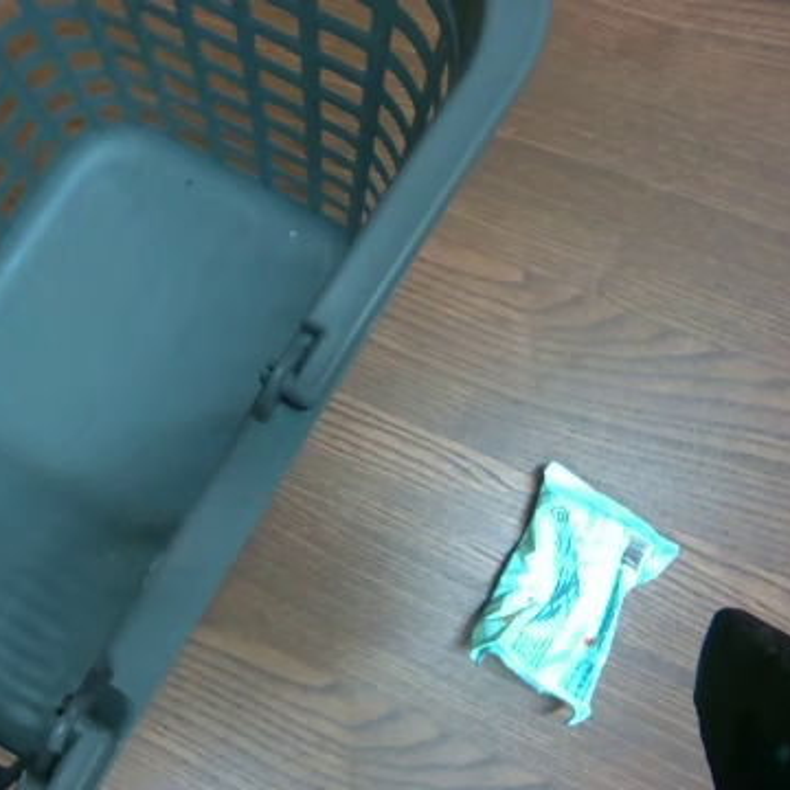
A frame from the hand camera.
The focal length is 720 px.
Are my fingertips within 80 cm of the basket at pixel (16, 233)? yes
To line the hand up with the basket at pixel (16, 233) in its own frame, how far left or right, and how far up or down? left: 19.4 cm and down: 3.6 cm
